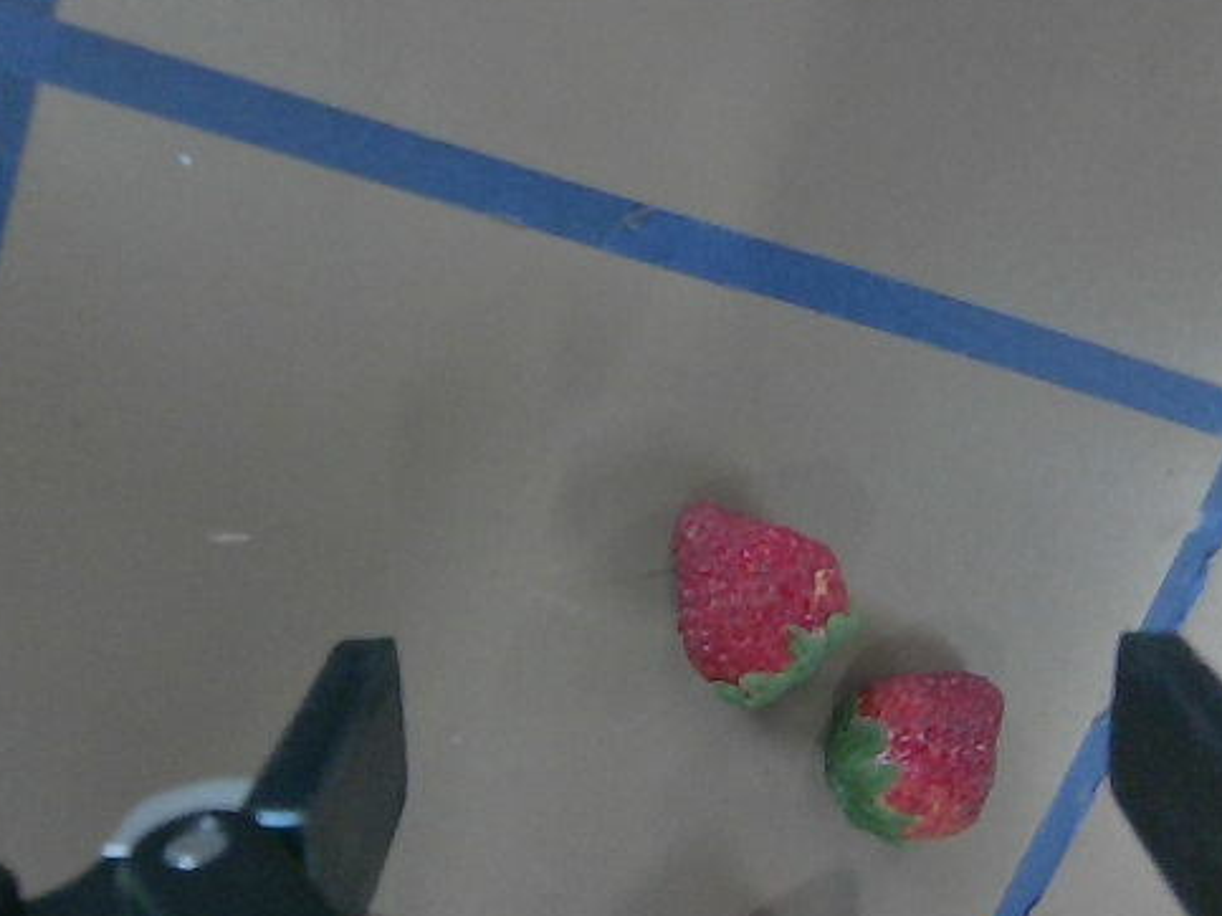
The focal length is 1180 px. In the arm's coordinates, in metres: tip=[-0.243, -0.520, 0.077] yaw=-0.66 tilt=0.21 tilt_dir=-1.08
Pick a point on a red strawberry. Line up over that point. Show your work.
Red strawberry: pixel (762, 613)
Spot straight below the gripper: (668, 491)
Error right in the image ≈ 0.011 m
Error up in the image ≈ -0.013 m
Image right, in the arm's axes = (cos(yaw), sin(yaw)) = (cos(-0.66), sin(-0.66)) = (0.790, -0.613)
Image up, in the arm's axes = (-sin(yaw), cos(yaw)) = (0.613, 0.790)
Move = error right × image right + error up × image up = 0.011 × (0.790, -0.613) + (-0.013) × (0.613, 0.790) = (0.001, -0.017) m
Target = tip + move = (-0.243, -0.520) + (0.001, -0.017) = (-0.242, -0.537) m
Distance to move = √(0.001² + (-0.017)²) = 0.017 m
Lined up already (within 0.02 m)? 0.017 < 0.02, so yes
